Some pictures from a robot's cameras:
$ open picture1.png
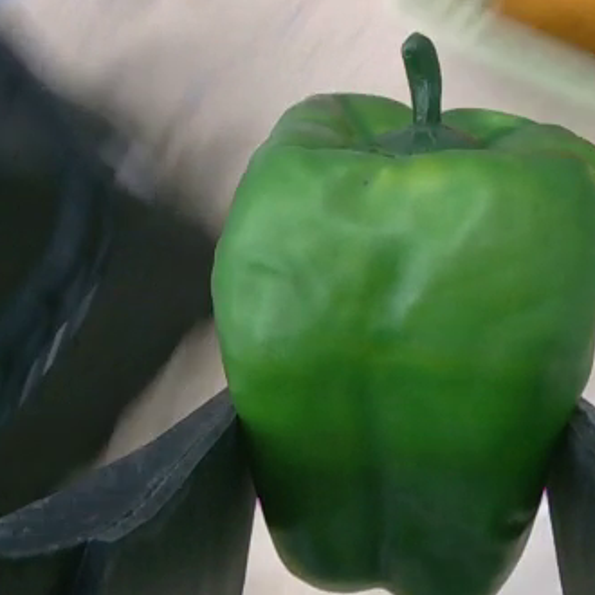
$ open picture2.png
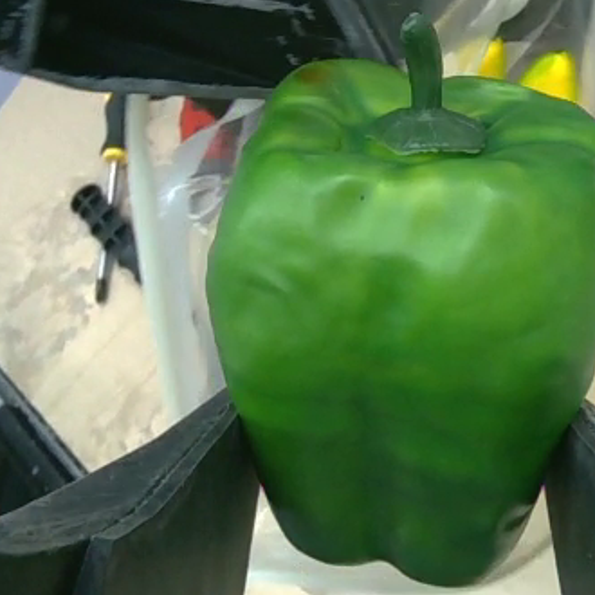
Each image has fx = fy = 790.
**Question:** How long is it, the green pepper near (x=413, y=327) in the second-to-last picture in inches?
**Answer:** About 3.2 inches

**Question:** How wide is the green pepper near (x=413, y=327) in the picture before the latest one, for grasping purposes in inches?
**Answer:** About 2.1 inches

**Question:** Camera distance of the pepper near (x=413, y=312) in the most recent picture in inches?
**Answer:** About 4.0 inches

